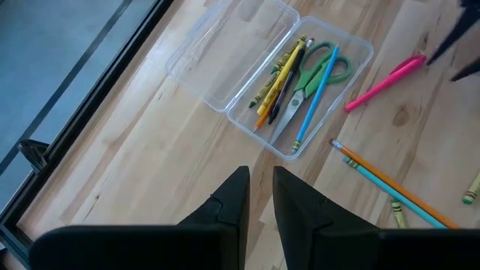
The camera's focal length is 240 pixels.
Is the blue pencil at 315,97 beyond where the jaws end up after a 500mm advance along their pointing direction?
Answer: No.
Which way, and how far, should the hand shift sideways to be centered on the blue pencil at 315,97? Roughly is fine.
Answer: Best guess: 4in right.
